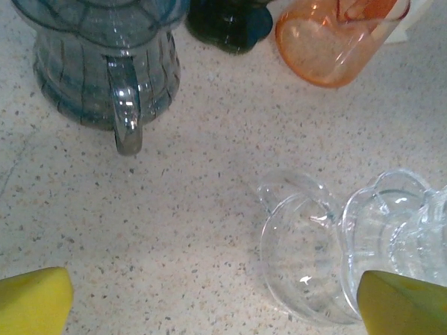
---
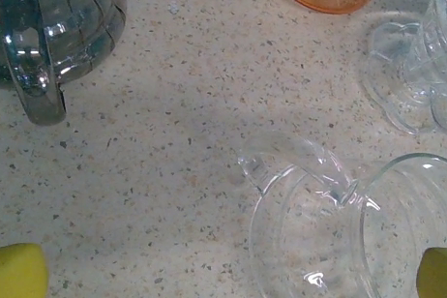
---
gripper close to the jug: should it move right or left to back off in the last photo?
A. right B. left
A
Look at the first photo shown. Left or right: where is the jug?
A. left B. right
A
